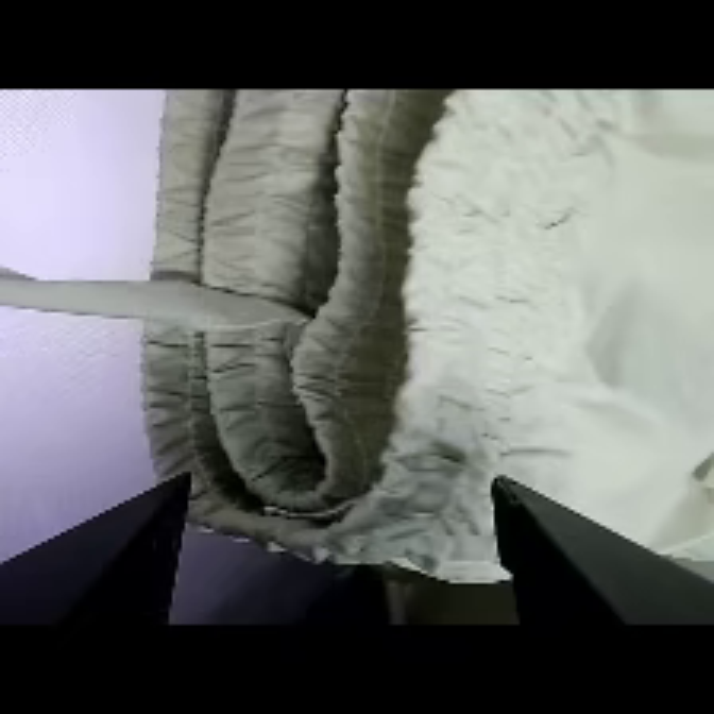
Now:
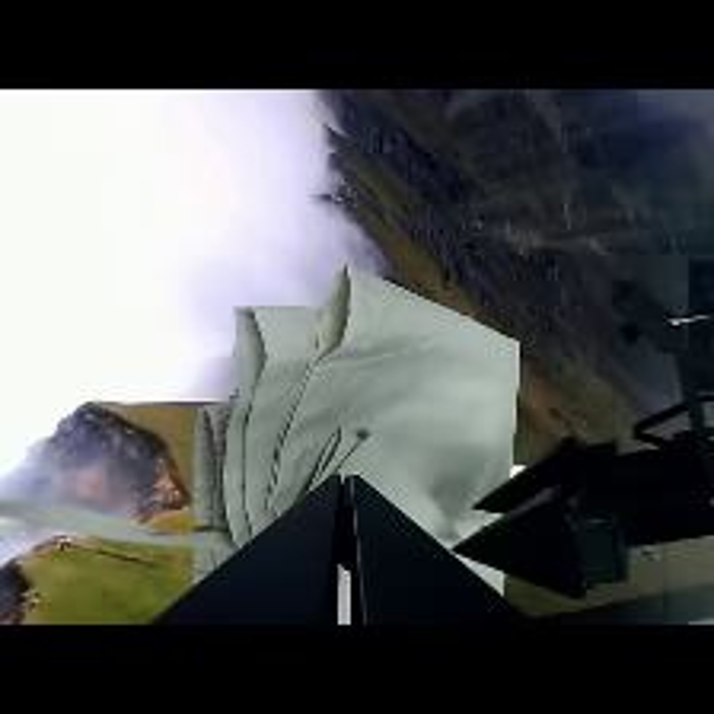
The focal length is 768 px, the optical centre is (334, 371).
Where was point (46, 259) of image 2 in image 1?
out of view
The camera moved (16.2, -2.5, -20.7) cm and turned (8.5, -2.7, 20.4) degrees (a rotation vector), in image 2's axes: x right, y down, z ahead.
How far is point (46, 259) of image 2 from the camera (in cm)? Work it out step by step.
In image 1: out of view, so can't triangulate
Estimated depth ≈ 33.1 cm
